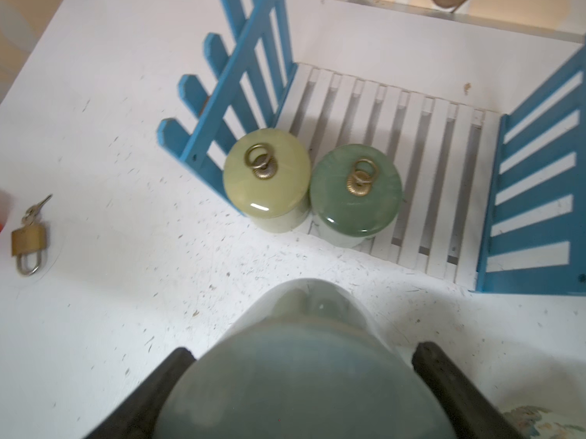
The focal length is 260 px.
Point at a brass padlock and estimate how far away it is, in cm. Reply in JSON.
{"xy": [28, 237], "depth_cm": 33.3}
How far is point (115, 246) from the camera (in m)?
0.334
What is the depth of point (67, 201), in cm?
35.3
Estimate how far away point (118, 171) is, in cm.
36.1
